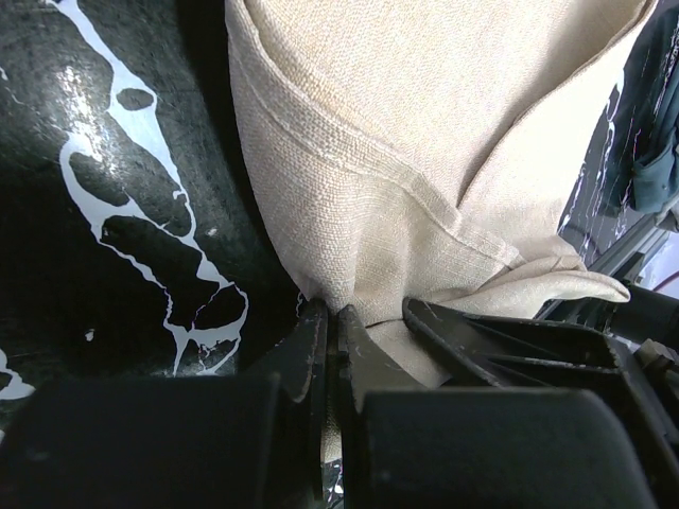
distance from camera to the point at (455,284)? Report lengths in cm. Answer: Approximately 19.2 cm.
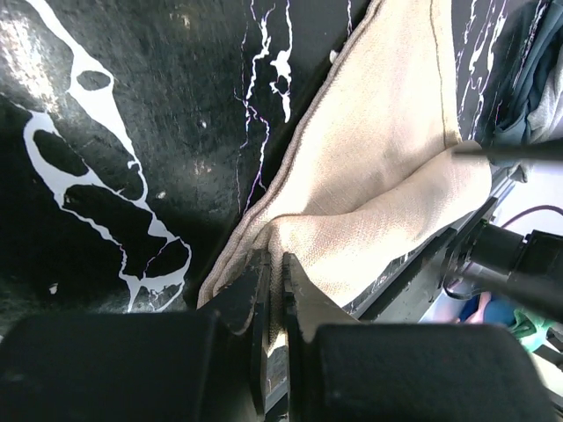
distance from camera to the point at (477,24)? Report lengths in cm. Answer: Approximately 24.6 cm.
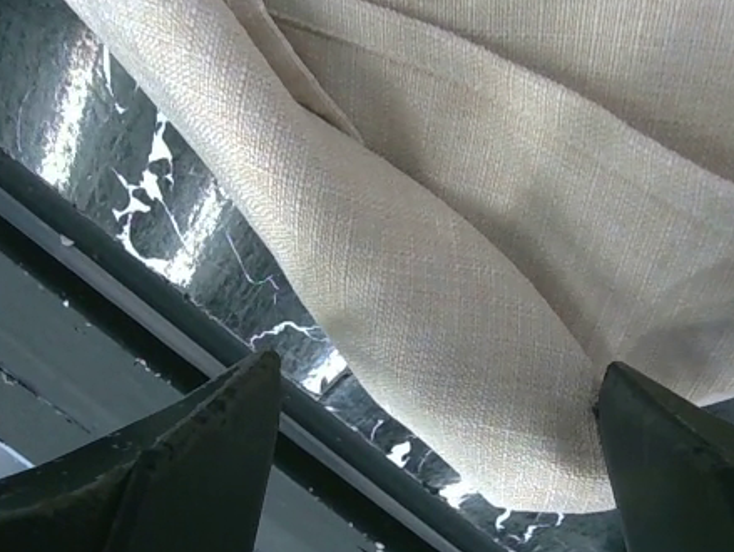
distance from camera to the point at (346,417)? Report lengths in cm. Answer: Approximately 22.0 cm.
